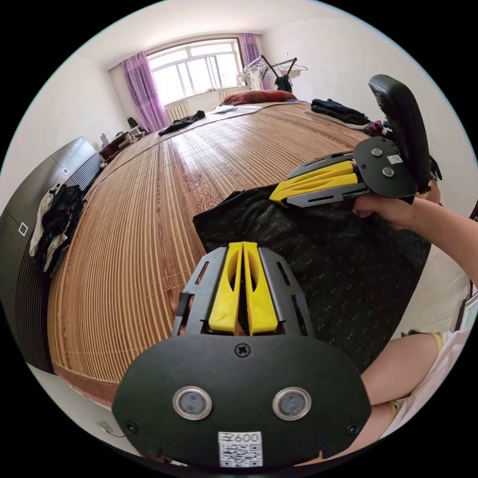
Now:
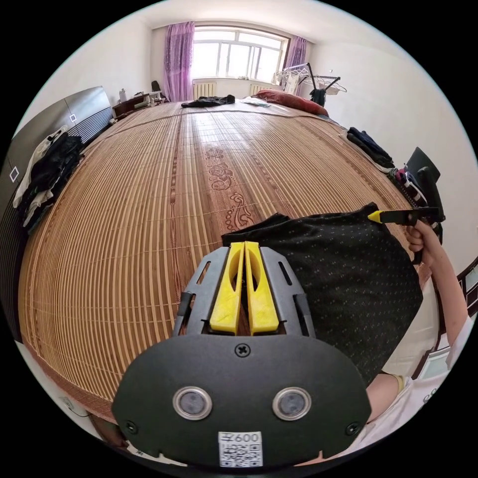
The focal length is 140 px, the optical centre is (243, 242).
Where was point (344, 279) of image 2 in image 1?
[309, 227]
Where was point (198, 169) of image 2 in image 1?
[175, 182]
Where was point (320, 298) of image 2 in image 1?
[282, 248]
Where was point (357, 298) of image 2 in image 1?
[333, 243]
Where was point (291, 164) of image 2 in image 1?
[254, 151]
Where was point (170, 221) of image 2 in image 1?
[158, 225]
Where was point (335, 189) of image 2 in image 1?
[300, 157]
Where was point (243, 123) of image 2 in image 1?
[211, 133]
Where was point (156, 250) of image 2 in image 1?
[150, 247]
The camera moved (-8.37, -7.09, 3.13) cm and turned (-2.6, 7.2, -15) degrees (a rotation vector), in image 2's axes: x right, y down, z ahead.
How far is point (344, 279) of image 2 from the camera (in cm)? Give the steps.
Same point in image 1: (309, 227)
Lens distortion: too large to triangulate
Estimated depth ~ 19.5 cm
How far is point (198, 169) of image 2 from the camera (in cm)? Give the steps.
Same point in image 1: (175, 182)
Lens distortion: too large to triangulate
Estimated depth ~ 32.1 cm
